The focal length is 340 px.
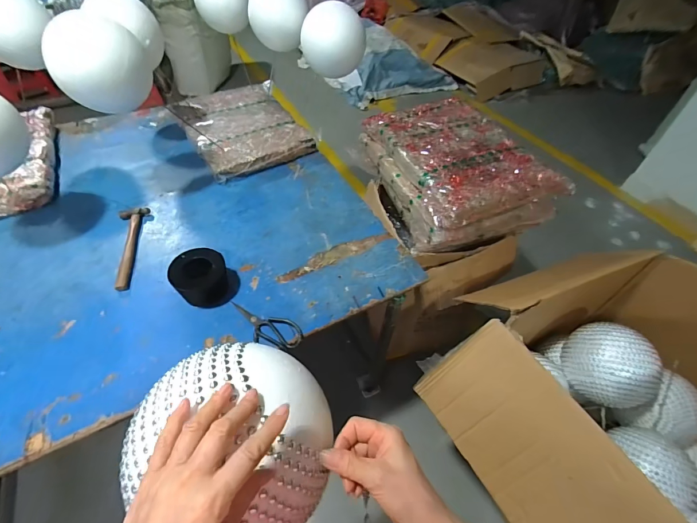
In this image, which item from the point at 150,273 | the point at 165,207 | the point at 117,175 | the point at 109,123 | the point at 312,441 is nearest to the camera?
the point at 312,441

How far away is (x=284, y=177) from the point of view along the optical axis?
112.9cm

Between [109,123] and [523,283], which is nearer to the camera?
[523,283]

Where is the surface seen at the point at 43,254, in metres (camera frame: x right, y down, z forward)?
(-0.788, -0.017, 0.889)

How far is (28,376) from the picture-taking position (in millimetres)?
669

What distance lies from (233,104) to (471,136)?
916 mm

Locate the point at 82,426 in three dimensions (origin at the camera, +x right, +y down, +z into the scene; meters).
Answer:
(-0.474, 0.295, 0.615)

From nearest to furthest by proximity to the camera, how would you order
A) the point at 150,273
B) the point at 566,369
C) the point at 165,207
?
the point at 150,273
the point at 566,369
the point at 165,207

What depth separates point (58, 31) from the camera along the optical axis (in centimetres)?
72.4

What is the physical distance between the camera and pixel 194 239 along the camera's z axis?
92.7cm

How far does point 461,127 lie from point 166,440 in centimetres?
112.4

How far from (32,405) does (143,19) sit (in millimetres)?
973

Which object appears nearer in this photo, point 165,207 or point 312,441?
point 312,441

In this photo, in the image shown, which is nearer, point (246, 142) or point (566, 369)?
point (566, 369)

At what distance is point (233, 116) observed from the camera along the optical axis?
4.249 feet

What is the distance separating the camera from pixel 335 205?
103.0 cm

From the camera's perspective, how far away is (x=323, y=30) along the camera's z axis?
1047 mm

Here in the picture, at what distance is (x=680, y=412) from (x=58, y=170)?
192.8 cm

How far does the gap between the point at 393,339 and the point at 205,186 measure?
84.9cm

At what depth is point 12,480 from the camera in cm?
111.4

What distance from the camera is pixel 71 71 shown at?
76.1 cm

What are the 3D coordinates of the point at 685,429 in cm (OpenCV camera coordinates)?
(87.4, 43.5, 89.5)

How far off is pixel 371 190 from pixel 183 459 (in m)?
1.015
